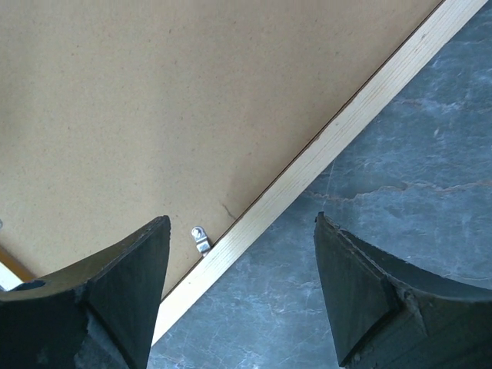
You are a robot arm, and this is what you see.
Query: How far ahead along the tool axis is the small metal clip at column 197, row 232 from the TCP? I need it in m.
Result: 0.03
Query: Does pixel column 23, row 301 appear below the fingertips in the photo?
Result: Yes
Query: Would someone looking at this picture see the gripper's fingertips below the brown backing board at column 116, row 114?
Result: Yes
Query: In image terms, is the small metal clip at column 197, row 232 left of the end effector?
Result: Yes
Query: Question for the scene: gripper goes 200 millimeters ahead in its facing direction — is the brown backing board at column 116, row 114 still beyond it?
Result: No
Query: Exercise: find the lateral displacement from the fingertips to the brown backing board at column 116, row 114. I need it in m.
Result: 0.08 left
